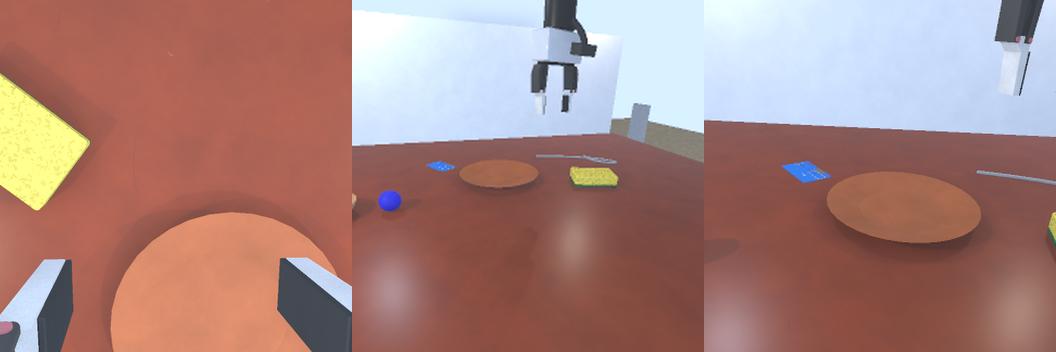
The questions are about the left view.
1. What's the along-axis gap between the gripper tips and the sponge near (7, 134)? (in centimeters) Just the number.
15.8
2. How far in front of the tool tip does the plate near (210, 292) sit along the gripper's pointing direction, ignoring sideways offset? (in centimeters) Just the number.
18.5
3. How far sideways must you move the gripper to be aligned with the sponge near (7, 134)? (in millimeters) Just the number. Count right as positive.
-116
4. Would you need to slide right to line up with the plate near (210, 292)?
yes
